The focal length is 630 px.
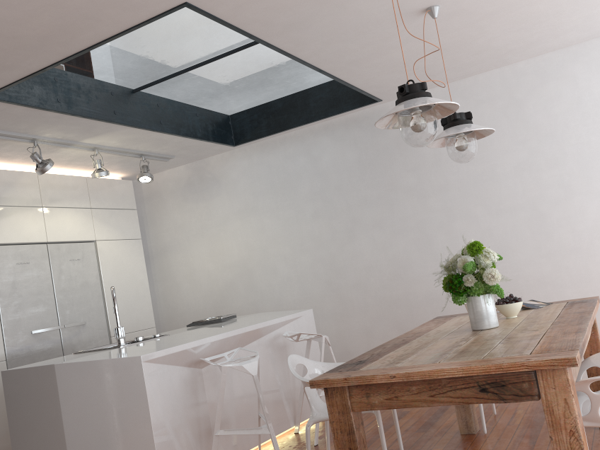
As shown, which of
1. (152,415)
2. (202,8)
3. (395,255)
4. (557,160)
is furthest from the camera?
(395,255)

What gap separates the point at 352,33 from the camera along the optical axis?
3751 millimetres

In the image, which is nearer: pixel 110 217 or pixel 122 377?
pixel 122 377

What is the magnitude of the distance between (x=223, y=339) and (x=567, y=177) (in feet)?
9.36

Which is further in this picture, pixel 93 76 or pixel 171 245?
pixel 171 245

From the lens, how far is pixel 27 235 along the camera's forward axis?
517 cm

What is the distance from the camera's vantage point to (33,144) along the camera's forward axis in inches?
180

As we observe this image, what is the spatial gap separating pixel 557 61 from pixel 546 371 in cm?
346

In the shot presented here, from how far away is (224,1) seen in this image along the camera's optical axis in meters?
3.03

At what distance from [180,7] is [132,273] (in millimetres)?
3708

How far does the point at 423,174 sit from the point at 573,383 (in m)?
3.36

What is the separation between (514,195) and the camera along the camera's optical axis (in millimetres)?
5003

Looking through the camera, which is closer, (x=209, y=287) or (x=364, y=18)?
(x=364, y=18)

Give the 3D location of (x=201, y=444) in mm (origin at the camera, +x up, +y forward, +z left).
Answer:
(-1341, 3787, 603)

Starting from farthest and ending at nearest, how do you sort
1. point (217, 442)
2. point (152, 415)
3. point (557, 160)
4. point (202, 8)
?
point (557, 160) > point (217, 442) > point (152, 415) > point (202, 8)

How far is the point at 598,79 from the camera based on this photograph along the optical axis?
4.73 m

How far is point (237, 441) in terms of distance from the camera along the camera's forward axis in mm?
4129

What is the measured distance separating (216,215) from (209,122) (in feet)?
3.34

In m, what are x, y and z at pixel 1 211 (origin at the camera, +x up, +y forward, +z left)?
(0.11, 4.99, 2.41)

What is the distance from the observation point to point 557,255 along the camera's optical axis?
16.0 feet

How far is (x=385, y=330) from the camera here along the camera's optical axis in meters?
5.49

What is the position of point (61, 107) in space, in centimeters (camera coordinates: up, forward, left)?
(78, 415, 159)

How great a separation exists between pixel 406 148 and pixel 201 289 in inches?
99.3
